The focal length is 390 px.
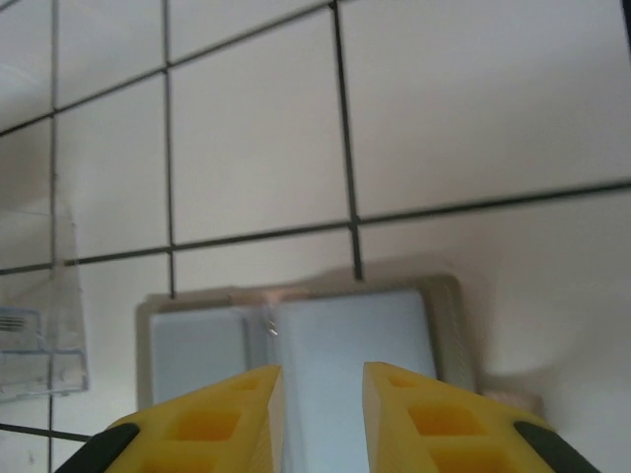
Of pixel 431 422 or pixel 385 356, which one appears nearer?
pixel 431 422

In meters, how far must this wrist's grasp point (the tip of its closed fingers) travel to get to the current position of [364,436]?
0.065

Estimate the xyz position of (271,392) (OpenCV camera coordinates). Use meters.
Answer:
(-0.008, 0.029, 0.075)

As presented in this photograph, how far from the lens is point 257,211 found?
7.04 inches

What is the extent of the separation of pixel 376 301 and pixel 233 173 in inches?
3.60

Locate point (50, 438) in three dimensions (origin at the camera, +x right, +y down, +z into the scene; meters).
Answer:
(-0.156, 0.117, 0.228)

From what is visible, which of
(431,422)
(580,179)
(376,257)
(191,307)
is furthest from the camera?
(191,307)

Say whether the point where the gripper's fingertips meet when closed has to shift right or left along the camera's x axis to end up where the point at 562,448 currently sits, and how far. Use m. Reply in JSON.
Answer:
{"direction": "right", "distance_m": 0.034}

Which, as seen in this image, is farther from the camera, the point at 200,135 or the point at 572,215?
the point at 200,135

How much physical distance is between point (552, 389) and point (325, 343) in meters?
0.077

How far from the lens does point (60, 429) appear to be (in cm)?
22.4

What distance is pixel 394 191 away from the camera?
0.153 m

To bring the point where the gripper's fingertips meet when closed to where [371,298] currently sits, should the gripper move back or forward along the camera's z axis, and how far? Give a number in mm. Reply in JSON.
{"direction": "forward", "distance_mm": 57}

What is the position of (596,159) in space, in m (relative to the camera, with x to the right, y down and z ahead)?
(0.091, -0.026, 0.125)

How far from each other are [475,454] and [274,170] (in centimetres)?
14.2

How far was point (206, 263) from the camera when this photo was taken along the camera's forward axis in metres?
0.189

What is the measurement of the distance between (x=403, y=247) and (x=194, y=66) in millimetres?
145

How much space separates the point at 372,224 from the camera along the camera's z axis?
15.5 cm

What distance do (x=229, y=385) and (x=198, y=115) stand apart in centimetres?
15.8

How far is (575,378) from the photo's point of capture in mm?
123

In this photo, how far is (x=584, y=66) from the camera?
0.422ft

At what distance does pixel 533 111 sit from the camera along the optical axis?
0.134 metres

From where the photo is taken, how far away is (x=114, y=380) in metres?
0.209

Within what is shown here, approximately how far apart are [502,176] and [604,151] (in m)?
0.031

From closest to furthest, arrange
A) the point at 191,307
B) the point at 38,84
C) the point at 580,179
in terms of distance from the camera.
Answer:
1. the point at 580,179
2. the point at 191,307
3. the point at 38,84

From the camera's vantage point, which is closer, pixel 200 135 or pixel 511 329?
pixel 511 329

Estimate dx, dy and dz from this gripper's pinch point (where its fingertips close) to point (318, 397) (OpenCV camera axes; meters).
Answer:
(-0.001, 0.025, 0.055)
